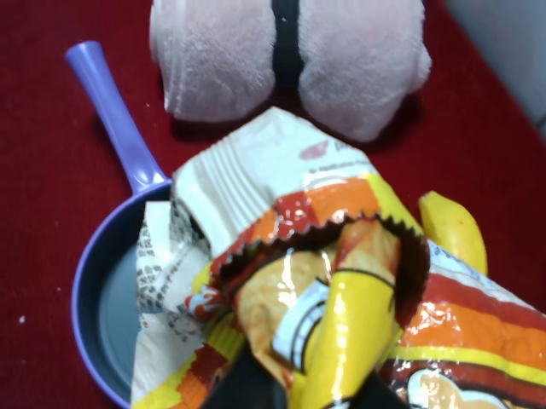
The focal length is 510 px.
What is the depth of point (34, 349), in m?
0.314
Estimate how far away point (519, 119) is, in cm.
39.4
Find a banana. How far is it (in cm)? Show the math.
Pixel: (452, 231)
Endpoints: (418, 202), (486, 250)
Size in pixels = √((486 - 418)² + (250 - 202)²) = 83 px
Physical size ≈ 5.4 cm
Distance from the camera = focal length × physical size / size in pixels = 510 × 5.4 / 83 = 33.2 cm
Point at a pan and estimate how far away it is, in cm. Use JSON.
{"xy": [86, 290], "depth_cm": 30.0}
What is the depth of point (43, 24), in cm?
38.9
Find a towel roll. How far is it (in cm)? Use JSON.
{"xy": [290, 60], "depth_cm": 33.3}
